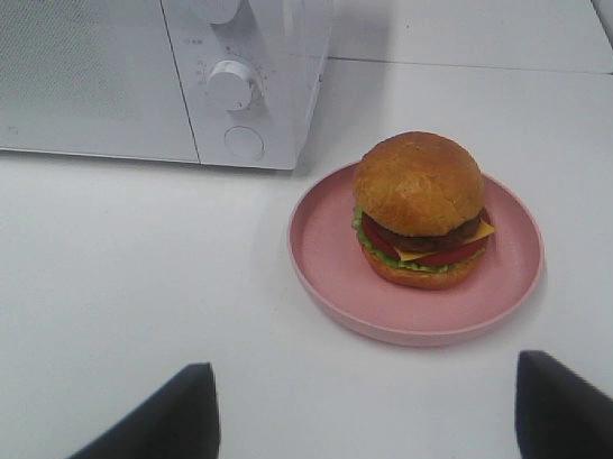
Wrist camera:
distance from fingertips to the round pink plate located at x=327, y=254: 35.5 cm.
